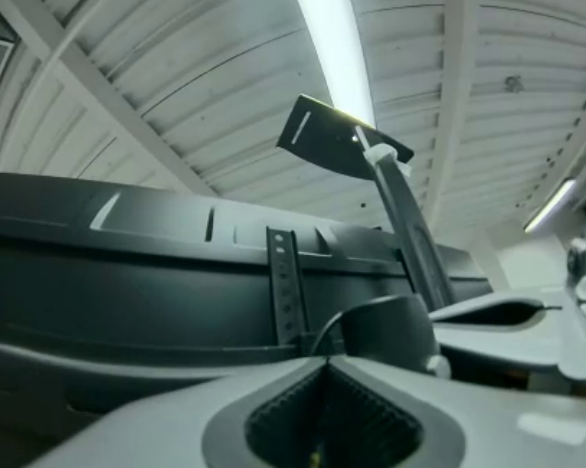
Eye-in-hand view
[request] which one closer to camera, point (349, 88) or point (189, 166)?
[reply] point (349, 88)
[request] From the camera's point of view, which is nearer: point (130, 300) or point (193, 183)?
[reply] point (130, 300)
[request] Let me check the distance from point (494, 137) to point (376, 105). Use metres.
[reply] 1.25
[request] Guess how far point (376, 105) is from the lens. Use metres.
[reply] 1.28
